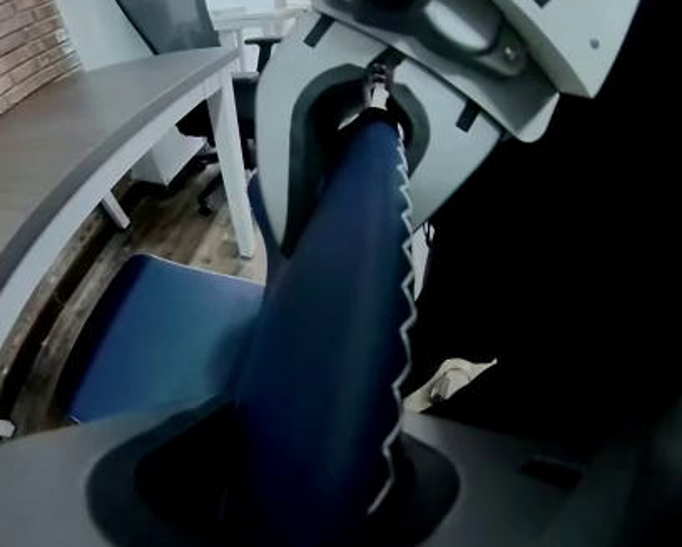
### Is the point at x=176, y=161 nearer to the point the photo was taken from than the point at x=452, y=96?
No.

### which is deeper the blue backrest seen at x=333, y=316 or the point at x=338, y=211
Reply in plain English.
Of the blue backrest seen at x=333, y=316 and the point at x=338, y=211, the one farther from the camera is the point at x=338, y=211.

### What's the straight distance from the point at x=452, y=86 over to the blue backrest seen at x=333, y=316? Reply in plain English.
Taking depth into account, the point at x=452, y=86 and the blue backrest seen at x=333, y=316 are 4.1 inches apart.

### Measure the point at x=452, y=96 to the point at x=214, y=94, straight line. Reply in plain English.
The estimated distance from the point at x=214, y=94 to the point at x=452, y=96 is 22.4 inches.

